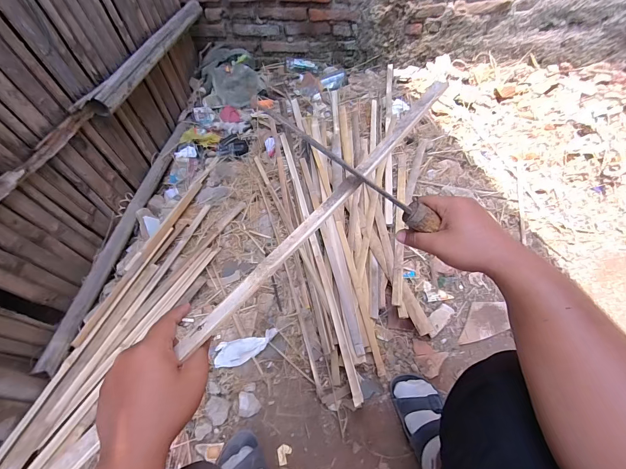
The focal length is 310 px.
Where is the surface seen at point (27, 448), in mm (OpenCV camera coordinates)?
(-552, 415, 599)

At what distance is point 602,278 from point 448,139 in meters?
0.60

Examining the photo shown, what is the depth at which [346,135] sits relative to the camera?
1088mm

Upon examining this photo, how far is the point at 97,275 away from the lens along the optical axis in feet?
2.71

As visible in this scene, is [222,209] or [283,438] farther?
[222,209]

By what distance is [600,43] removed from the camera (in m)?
1.27

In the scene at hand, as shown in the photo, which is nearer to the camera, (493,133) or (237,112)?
(493,133)

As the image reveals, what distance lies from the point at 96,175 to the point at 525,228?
1235mm

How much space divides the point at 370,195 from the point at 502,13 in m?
0.99

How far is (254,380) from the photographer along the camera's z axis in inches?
28.97

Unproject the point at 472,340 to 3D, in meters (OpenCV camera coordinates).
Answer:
(0.390, 0.259, 0.756)

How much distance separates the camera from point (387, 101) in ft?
4.02

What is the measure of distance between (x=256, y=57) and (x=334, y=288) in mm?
1181

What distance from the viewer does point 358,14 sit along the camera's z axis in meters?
1.26

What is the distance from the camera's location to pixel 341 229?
34.75 inches

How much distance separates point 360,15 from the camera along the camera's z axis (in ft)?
4.12

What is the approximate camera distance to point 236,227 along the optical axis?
954 mm

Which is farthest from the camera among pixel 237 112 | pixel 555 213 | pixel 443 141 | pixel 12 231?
pixel 237 112

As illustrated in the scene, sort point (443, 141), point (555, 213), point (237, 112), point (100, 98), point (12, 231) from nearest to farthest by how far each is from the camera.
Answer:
1. point (12, 231)
2. point (100, 98)
3. point (555, 213)
4. point (443, 141)
5. point (237, 112)

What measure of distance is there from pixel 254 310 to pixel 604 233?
1027mm

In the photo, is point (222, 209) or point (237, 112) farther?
point (237, 112)

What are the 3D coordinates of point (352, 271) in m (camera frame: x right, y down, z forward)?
(0.103, 0.098, 0.810)

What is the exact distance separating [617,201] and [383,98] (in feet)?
2.74
